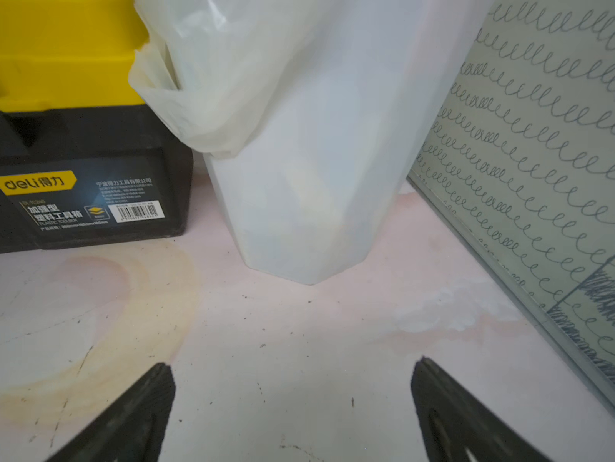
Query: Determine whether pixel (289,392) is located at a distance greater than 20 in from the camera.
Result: Nope.
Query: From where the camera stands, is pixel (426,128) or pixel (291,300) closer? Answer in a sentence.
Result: Depth-wise, of pixel (426,128) and pixel (291,300), the nearer is pixel (426,128).
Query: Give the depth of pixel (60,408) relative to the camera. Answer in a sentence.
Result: Along the camera's viewing axis, pixel (60,408) is 6.0 in out.
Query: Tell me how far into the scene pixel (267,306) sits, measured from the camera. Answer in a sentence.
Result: The estimated depth of pixel (267,306) from the camera is 8.5 in.
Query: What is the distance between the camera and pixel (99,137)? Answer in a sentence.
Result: The camera sees pixel (99,137) at a depth of 6.6 in.
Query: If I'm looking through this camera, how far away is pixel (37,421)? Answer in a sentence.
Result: The range from the camera to pixel (37,421) is 5.8 in.
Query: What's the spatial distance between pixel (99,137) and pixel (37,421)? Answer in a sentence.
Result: The estimated distance from pixel (37,421) to pixel (99,137) is 6.7 in.
